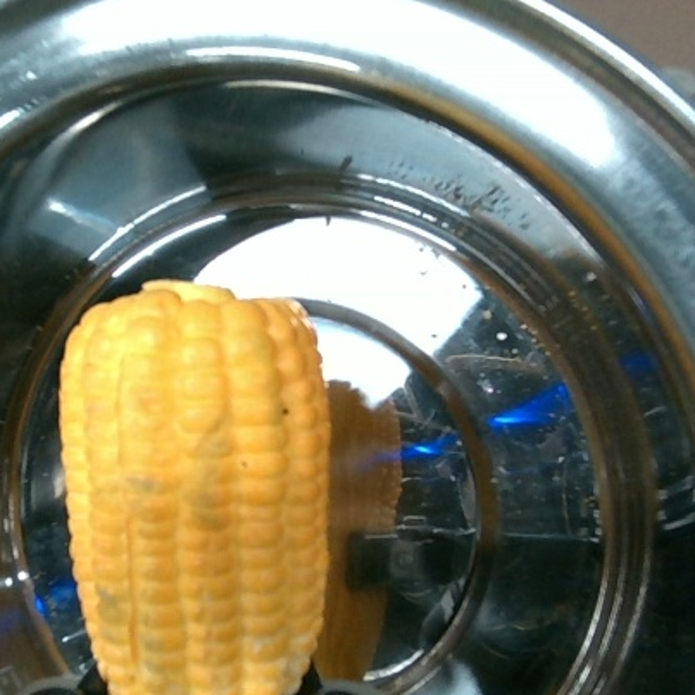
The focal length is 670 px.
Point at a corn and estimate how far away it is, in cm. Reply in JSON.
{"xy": [195, 433], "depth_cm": 10.1}
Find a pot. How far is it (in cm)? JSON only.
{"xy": [528, 249], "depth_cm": 15.8}
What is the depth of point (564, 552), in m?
0.18
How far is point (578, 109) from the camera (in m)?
0.11
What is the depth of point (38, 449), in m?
0.23
